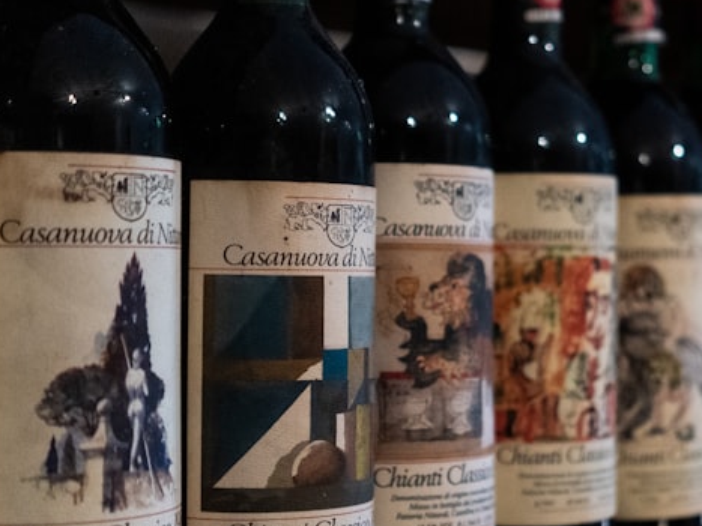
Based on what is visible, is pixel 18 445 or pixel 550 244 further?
pixel 550 244

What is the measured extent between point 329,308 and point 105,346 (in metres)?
0.11

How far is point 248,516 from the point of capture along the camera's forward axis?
632 millimetres

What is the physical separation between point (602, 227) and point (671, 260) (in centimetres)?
8

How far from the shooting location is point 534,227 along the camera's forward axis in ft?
2.60

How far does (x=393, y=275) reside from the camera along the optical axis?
0.72m

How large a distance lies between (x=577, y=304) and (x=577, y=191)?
0.07 m

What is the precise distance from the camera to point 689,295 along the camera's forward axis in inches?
34.0

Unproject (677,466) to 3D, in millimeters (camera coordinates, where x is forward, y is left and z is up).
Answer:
(855, -203, -127)

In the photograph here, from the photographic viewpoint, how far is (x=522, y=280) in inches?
31.4

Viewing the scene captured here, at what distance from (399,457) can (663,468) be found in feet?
0.71

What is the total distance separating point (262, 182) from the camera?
0.63 meters

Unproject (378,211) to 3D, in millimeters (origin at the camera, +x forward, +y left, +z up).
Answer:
(719, -14, 27)

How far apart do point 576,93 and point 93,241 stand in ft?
1.13

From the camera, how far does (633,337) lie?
86 cm

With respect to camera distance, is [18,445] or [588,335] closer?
[18,445]

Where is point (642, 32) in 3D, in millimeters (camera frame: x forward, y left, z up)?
(890, -189, 150)

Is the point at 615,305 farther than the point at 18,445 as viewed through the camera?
Yes

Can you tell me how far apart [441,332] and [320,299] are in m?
0.11

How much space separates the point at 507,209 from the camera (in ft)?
2.61

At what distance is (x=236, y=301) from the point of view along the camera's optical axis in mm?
635
